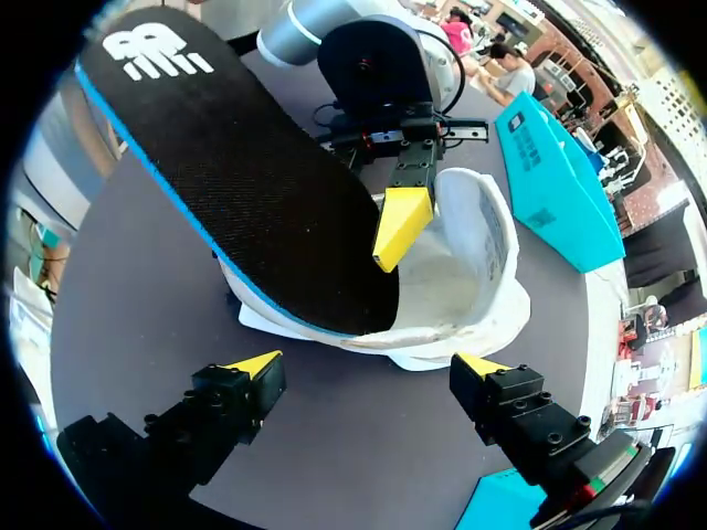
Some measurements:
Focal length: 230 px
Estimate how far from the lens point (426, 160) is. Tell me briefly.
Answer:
The depth is 11.6 cm.
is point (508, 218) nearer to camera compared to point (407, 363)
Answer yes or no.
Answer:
yes
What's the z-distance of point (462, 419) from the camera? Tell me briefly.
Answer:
Point (462, 419) sits about 20.9 cm away.
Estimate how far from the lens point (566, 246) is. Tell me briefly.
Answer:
I'd estimate 34.2 cm.
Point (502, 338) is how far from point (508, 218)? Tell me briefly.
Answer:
Approximately 15.4 cm.
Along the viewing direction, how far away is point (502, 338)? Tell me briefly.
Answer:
About 19.2 cm.
